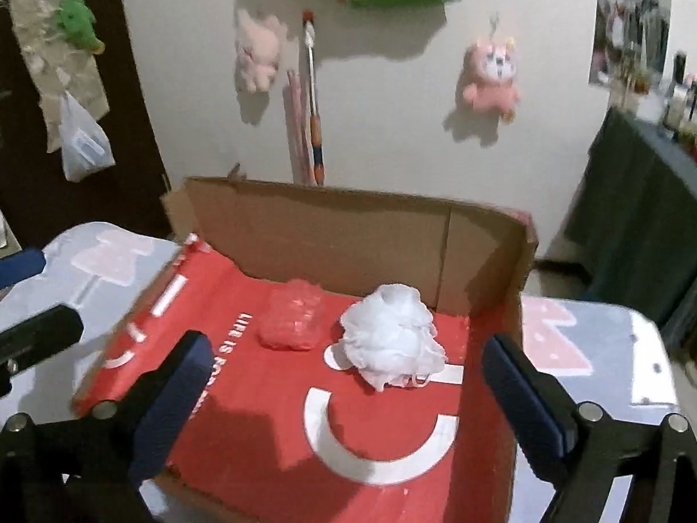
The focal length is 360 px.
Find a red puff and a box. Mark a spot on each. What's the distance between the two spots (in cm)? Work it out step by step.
Red puff: at (292, 321), depth ≈ 31.6 cm
Box: at (348, 227), depth ≈ 33.4 cm
Offset in the image plane ≈ 10.0 cm
Depth offset = 33.4 - 31.6 = 1.8 cm
Total distance = √(offset in the image plane² + depth offset²) = √(10.0² + 1.8²) = 10.2 cm
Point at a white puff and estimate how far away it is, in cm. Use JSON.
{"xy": [394, 335], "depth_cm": 28.1}
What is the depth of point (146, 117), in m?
1.38
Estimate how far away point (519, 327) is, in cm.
25.3
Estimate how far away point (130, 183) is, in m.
1.36
